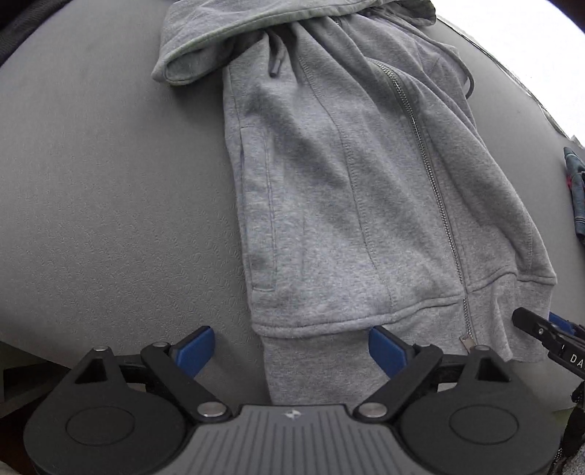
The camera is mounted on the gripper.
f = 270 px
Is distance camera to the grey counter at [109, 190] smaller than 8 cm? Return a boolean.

false

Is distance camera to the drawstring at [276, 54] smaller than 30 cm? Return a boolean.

true

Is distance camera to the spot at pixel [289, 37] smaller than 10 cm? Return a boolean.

false

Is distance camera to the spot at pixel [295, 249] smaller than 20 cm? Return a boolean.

true

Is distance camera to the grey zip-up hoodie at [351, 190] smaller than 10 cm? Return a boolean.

false

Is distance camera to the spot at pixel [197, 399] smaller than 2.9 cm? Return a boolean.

false

